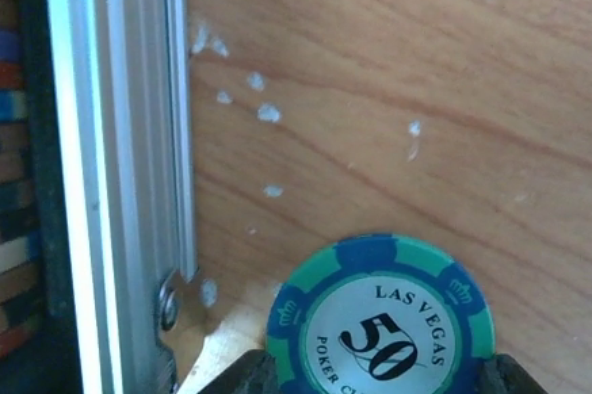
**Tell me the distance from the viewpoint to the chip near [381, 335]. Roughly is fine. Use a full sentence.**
Measured from the camera, the chip near [381, 335] is 0.09 m away.

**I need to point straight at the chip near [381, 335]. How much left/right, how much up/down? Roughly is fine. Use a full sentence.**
The lateral and vertical move bringing the gripper in line with the chip near [381, 335] is 0.00 m left and 0.01 m up.

